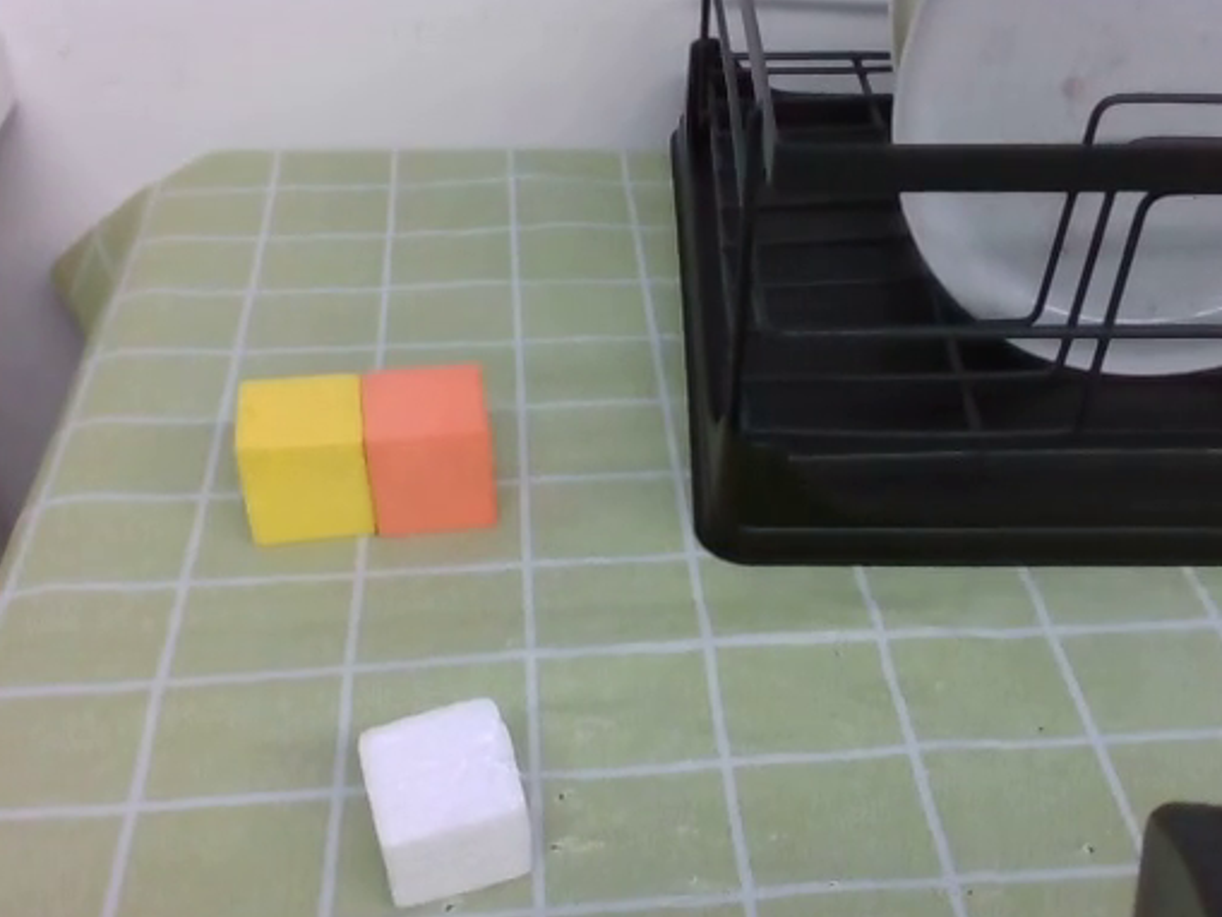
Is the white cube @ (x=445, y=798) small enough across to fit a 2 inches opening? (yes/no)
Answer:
yes
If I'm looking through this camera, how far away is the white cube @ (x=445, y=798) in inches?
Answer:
13.5 inches
